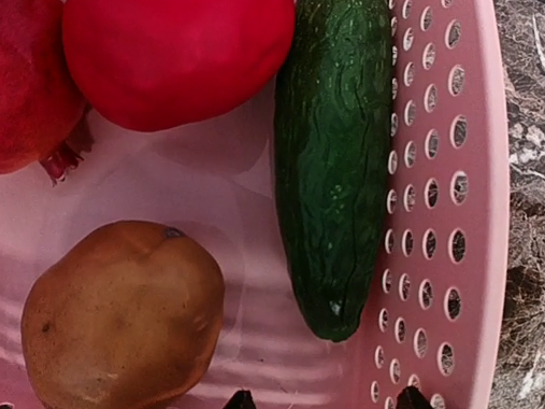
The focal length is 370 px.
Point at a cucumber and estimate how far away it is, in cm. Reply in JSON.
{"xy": [333, 87], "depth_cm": 11.2}
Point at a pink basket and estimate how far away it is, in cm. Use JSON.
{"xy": [200, 179], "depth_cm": 14.6}
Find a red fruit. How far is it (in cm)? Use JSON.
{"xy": [34, 103], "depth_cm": 9.3}
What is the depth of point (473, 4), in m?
0.08
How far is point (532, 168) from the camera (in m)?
0.17
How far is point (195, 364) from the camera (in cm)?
10.5
